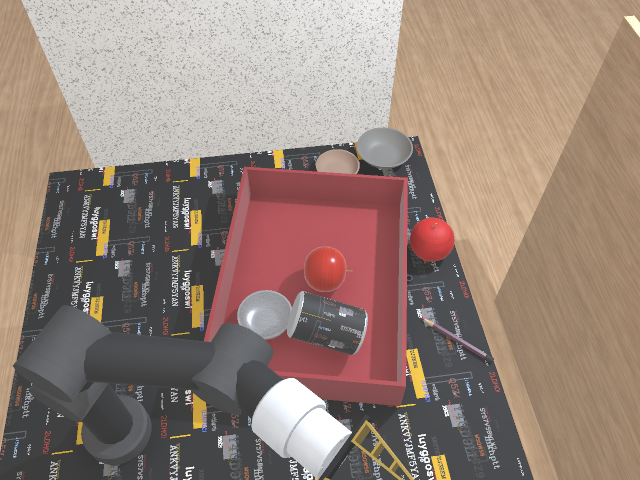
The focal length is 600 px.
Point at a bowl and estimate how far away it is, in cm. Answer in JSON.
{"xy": [384, 147], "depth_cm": 122.7}
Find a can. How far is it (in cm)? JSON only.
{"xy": [327, 323], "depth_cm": 89.2}
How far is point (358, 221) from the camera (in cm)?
111.3
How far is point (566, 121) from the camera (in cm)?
241.5
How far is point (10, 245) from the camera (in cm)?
204.9
